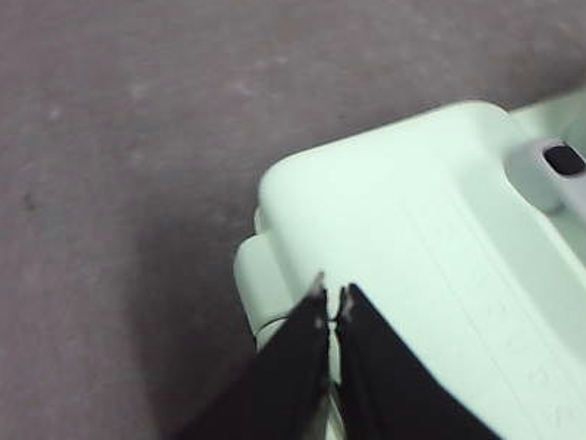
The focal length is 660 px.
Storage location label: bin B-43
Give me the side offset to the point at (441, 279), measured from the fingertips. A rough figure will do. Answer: Roughly 0.05 metres to the right.
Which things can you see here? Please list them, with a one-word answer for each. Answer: Case, gripper, surface
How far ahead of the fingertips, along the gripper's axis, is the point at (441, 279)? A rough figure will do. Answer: The point at (441, 279) is 0.18 metres ahead.
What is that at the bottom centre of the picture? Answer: The black gripper's fingertips
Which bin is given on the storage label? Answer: The label gives bin B-43.
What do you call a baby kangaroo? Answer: A joey
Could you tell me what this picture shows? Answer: A pale mint-green plastic object with rounded corners sits on a dull grey-brown surface, with black gripper fingers in front of it.
